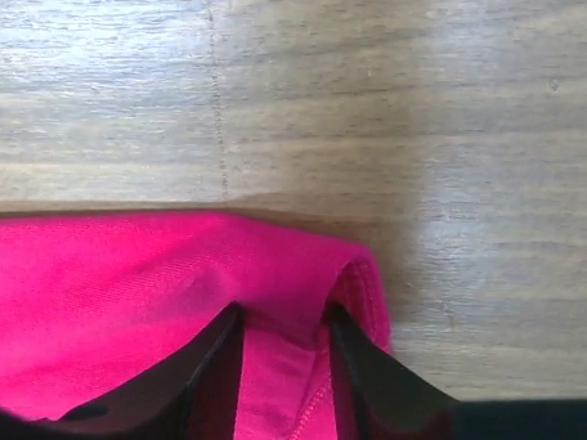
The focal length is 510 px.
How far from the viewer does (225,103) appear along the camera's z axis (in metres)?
0.132

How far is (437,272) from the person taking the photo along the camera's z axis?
0.143m

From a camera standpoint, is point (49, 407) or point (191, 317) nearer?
point (191, 317)

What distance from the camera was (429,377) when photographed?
158 mm

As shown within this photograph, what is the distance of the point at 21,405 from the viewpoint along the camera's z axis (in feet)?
0.579

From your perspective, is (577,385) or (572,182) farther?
(577,385)

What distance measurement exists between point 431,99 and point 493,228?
1.52 inches

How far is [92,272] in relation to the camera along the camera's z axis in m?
0.152

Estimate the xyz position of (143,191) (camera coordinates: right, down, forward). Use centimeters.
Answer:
(-4.2, -0.8, 14.5)

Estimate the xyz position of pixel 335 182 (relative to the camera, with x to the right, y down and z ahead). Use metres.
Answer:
(0.011, -0.010, 0.136)

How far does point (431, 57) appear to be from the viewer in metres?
0.121

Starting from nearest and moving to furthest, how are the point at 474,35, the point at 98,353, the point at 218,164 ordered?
the point at 474,35, the point at 218,164, the point at 98,353

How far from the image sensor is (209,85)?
131 mm

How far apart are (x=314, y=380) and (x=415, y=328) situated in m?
0.037

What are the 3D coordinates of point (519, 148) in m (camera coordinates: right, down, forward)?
(0.056, -0.018, 0.126)

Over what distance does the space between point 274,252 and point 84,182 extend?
0.059m

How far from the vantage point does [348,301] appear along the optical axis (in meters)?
0.145

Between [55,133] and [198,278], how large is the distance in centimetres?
5.6

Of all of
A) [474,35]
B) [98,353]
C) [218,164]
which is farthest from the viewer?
[98,353]

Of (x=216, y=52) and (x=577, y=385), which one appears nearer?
(x=216, y=52)

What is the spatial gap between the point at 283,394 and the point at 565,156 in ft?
0.359

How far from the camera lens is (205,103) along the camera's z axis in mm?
133

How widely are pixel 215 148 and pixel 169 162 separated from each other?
0.014 m
